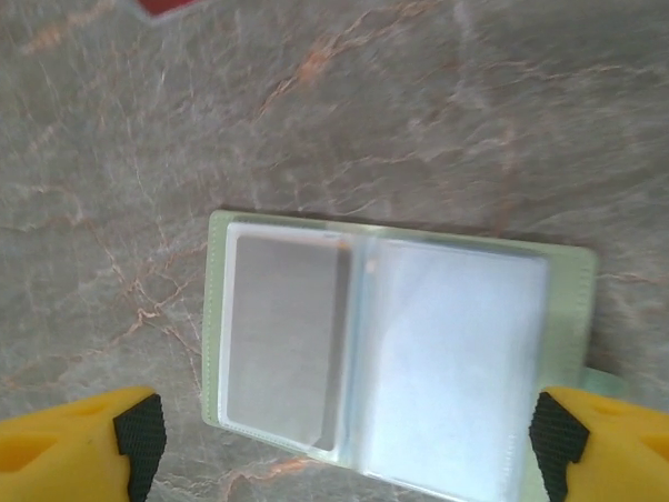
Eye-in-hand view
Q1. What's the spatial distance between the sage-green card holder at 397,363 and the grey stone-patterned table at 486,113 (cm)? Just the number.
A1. 10.0

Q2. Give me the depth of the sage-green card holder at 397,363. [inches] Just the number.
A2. 6.7

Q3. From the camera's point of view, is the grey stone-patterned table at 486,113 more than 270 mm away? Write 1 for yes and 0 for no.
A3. 0

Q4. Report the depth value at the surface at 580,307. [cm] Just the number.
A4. 14.5

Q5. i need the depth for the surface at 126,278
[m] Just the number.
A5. 0.231

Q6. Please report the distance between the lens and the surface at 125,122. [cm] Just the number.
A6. 22.3

